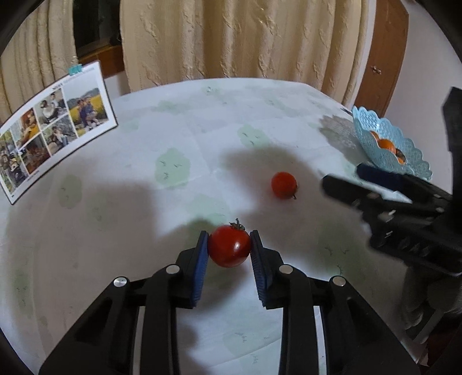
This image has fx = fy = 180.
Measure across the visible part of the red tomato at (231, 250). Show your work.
Real size ≈ 2.9 cm
Endpoints: (219, 226), (239, 265)
Apparent size = √((239 - 219)² + (265 - 226)²) = 44 px
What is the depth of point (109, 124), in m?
0.259
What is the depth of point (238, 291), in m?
0.121
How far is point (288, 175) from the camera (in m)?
0.173
